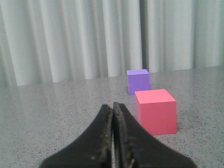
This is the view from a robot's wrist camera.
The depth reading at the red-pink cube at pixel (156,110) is two hundred eighty-six millimetres.
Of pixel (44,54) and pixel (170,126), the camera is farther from pixel (44,54).
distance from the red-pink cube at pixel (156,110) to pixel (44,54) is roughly five hundred sixty-five millimetres
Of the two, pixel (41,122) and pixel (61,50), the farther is pixel (61,50).
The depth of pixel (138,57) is seven hundred eight millimetres.
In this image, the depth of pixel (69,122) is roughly three hundred sixty-nine millimetres.
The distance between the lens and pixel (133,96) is four hundred eighty-one millimetres.
